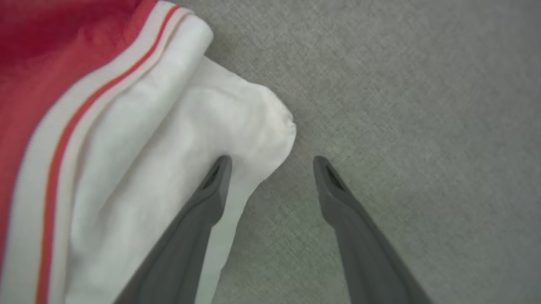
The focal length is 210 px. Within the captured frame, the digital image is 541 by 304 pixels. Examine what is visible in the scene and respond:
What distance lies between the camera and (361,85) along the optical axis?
0.11 meters

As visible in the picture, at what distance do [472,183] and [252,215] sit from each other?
0.443ft

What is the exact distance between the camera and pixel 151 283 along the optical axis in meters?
0.05

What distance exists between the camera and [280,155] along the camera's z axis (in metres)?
0.11

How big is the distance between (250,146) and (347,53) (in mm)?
69

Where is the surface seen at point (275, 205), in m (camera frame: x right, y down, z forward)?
(0.003, 0.032, 0.116)

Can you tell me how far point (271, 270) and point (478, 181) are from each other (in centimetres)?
13.8

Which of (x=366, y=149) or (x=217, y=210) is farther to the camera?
(x=366, y=149)

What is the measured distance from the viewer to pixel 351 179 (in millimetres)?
115

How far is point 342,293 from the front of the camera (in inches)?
5.00

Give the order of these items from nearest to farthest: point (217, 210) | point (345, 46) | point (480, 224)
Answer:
point (217, 210) → point (345, 46) → point (480, 224)

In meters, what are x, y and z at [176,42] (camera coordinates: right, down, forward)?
(-0.041, -0.046, 0.088)

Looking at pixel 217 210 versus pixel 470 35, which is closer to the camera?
pixel 217 210

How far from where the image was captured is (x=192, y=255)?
65mm

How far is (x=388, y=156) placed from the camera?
11.4 centimetres

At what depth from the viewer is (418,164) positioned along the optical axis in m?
0.12

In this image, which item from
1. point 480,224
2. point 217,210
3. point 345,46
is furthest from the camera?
point 480,224

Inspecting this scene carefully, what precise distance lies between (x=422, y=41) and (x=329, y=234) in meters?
0.12

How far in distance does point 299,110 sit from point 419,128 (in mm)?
69

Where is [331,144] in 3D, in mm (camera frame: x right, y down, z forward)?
(33, -3, 111)

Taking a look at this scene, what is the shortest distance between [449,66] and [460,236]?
10.5cm

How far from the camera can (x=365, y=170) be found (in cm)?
11.5
